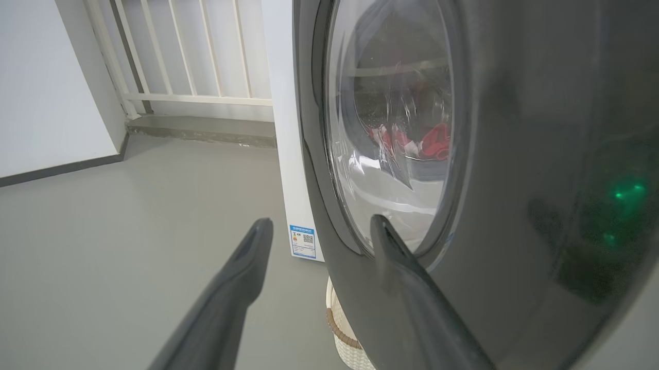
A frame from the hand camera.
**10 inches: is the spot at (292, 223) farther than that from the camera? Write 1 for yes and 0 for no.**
1

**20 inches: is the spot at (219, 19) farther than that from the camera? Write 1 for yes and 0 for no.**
1

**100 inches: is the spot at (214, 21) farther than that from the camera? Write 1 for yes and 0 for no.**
0

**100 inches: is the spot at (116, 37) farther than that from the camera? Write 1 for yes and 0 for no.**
0

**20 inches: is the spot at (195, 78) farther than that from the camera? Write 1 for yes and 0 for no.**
1

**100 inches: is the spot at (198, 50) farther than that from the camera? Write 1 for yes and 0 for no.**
0

